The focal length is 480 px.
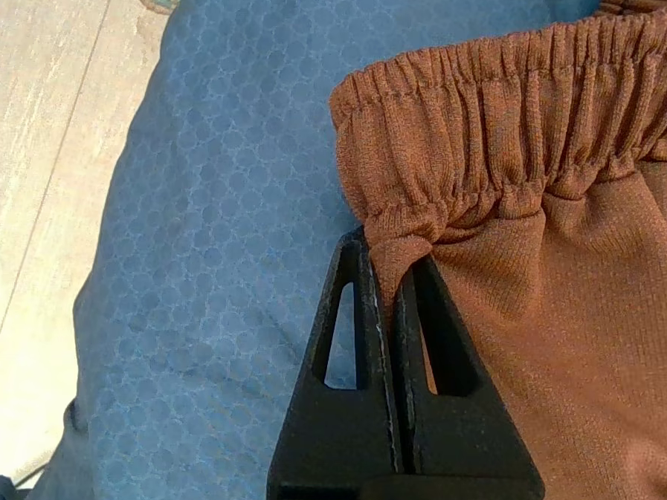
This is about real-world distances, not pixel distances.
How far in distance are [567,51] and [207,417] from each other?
0.15m

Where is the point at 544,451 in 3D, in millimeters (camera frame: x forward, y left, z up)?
(135, -61, -58)

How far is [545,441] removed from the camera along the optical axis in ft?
0.44

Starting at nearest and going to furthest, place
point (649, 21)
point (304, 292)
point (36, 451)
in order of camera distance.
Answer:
point (649, 21), point (304, 292), point (36, 451)

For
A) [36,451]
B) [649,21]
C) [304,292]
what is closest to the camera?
[649,21]

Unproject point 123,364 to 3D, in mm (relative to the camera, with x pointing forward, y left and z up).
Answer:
(160, 70, -38)

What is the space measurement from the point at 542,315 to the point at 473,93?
0.07 meters

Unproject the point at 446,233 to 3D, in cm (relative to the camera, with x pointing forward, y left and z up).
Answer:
(13.4, -3.2, 0.4)

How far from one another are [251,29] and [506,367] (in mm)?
137

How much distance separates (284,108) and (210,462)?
0.12m

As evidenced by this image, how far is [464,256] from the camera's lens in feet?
0.44

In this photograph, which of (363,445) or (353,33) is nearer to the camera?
(363,445)

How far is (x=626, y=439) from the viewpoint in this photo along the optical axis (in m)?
0.13

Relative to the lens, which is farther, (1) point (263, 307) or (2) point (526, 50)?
(1) point (263, 307)

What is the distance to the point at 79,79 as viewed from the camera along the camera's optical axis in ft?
2.48

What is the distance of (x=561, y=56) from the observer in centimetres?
11.9

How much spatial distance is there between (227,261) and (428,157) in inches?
2.96

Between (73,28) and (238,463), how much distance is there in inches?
32.62

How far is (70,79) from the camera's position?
2.473ft

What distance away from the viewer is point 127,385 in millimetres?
158

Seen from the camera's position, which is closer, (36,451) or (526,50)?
(526,50)

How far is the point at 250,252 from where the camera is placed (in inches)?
6.29

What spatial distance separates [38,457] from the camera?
688mm
